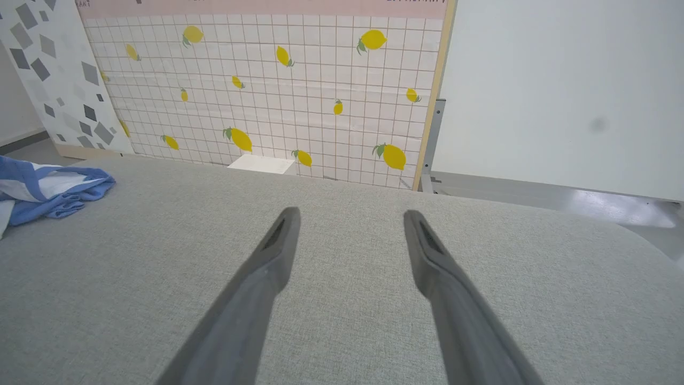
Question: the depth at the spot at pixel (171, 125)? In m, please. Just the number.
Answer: 1.058

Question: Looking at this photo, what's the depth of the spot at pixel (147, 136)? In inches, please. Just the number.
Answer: 43.8

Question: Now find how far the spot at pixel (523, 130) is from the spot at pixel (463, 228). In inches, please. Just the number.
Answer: 32.4

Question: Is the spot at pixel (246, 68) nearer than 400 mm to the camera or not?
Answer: Nope.

